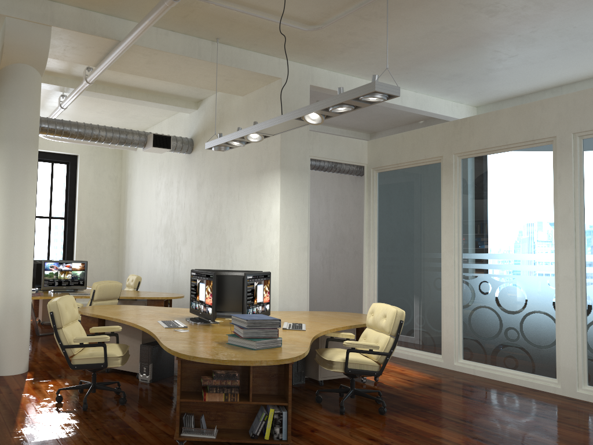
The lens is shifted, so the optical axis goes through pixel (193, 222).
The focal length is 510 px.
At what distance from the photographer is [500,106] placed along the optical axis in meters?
9.50

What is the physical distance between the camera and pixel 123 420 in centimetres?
449

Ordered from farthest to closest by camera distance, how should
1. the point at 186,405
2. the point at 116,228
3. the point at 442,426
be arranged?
the point at 116,228 > the point at 442,426 > the point at 186,405

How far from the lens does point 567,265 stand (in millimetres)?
5772

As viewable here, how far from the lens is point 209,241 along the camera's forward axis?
9372mm

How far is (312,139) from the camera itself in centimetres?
793

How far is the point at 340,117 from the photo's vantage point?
10.9 meters

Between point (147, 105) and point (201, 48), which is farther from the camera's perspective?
point (147, 105)

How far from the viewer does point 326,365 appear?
5020 millimetres

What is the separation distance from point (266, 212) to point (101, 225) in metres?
6.60

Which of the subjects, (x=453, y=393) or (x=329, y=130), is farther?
(x=329, y=130)

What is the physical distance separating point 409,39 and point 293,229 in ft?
9.97

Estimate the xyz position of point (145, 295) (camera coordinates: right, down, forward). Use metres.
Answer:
(-0.82, 1.25, 8.75)

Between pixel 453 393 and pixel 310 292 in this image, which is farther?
pixel 310 292

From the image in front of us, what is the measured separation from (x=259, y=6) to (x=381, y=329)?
394cm

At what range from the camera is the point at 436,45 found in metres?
7.11

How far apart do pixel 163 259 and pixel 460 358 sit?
19.9 feet

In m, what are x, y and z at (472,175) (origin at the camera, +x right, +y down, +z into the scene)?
(3.75, -0.63, 6.91)

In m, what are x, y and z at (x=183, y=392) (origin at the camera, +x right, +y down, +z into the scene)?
(-0.08, 1.34, 4.06)

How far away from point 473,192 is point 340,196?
6.14 m

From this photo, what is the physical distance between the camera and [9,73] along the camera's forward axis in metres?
6.18

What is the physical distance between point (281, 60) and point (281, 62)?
0.08 feet

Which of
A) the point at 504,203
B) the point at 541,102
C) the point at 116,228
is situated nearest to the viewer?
the point at 541,102
